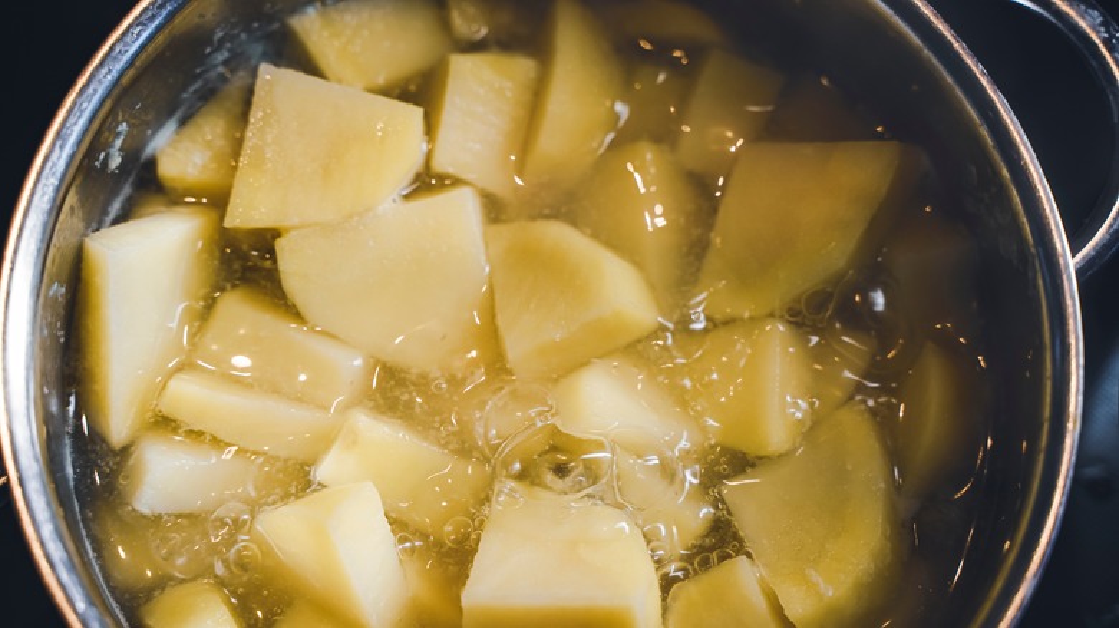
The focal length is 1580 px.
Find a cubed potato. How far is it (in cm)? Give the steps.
Position in the image: (141, 310)
Opposite edges: (101, 433), (172, 210)
Size in pixels = sqrt((172 - 101)^2 + (433 - 210)^2) = 234 px
Actual size: about 4.3 cm
Depth = focal length * actual size / size in pixels = 1580 * 4.3 / 234 = 29.0 cm
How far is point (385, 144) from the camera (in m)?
0.30
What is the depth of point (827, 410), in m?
0.29
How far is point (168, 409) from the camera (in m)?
0.29
